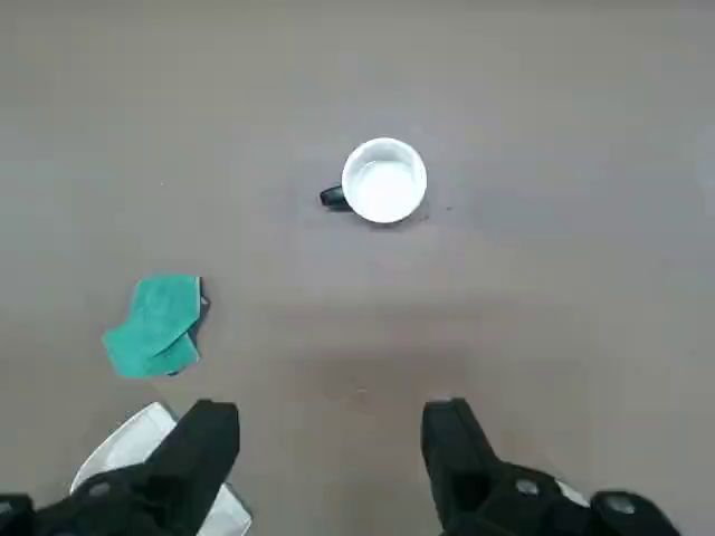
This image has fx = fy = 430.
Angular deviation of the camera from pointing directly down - 5°
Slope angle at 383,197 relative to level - 1°
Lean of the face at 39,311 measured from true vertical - 90°
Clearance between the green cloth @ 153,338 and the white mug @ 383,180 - 0.195 m
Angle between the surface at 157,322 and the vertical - 72°
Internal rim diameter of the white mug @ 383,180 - 0.085 m
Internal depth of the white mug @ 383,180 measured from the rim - 0.078 m
